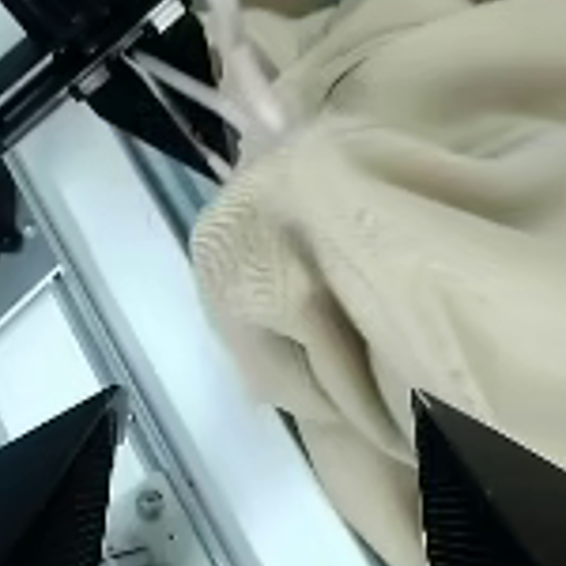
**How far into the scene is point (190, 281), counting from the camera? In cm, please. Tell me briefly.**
The depth is 58.9 centimeters.

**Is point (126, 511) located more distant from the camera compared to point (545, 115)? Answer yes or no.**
yes

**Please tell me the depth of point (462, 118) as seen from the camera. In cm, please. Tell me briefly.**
The camera is 46.9 centimeters from point (462, 118).

